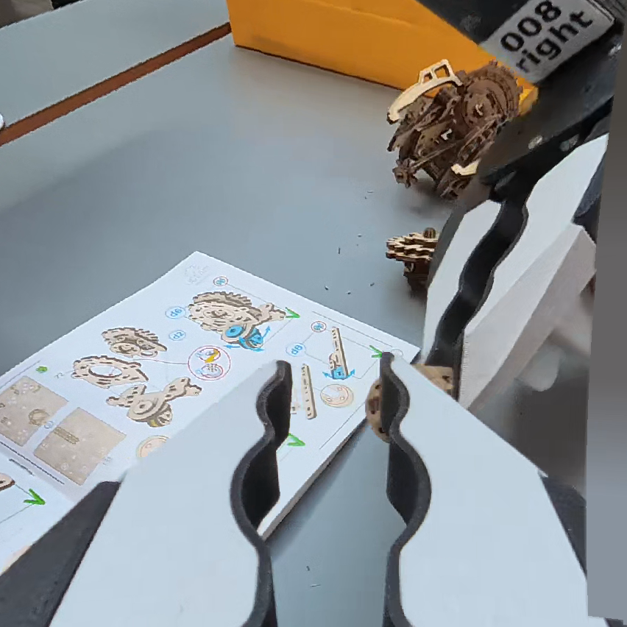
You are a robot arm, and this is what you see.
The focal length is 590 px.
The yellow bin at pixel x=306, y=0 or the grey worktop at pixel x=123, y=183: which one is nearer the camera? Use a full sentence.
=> Between the yellow bin at pixel x=306, y=0 and the grey worktop at pixel x=123, y=183, the lens is nearest to the grey worktop.
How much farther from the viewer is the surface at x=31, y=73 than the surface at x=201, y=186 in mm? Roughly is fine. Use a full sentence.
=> The offset in depth of the surface at x=31, y=73 relative to the surface at x=201, y=186 is 134 mm.
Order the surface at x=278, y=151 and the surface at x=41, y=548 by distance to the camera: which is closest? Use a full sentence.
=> For the surface at x=278, y=151 versus the surface at x=41, y=548, closer to the camera is the surface at x=41, y=548.
